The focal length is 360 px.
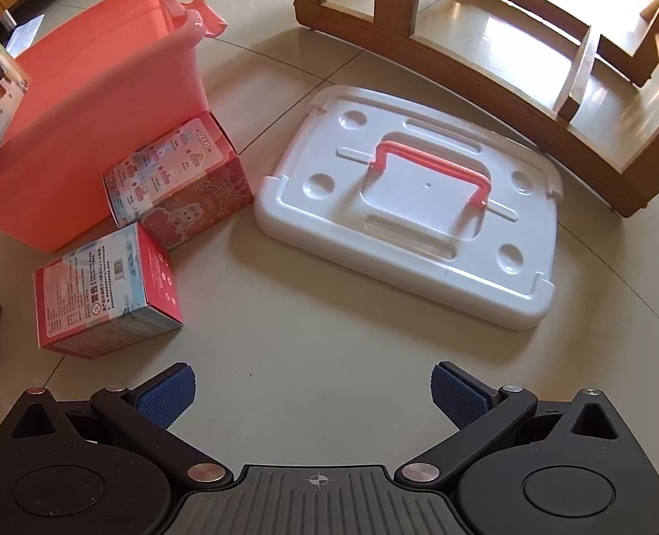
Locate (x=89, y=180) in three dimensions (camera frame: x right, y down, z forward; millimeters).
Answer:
(-217, -82, 273)

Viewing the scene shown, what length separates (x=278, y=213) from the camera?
30.6 cm

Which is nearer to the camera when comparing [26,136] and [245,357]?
[26,136]

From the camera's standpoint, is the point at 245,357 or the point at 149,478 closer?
the point at 149,478

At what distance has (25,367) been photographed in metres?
0.28

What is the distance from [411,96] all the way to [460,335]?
0.900 feet

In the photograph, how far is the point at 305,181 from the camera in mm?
321

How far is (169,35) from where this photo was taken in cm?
20.2

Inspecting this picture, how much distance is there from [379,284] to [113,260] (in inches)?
8.47

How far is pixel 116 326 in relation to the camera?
0.775ft

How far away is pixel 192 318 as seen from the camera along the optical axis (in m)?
0.30

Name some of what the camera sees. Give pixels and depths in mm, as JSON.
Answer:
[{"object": "pink box", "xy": [175, 167], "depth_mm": 268}, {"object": "wooden chair", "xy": [478, 12], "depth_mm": 476}]

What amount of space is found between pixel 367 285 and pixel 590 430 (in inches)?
9.45

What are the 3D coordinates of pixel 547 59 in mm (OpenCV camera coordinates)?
(350, -333, 434)

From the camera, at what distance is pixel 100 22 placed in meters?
0.27

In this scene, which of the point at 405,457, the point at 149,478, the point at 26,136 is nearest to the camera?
the point at 149,478

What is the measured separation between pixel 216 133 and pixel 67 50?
0.23 meters

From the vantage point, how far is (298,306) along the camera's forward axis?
0.982 feet
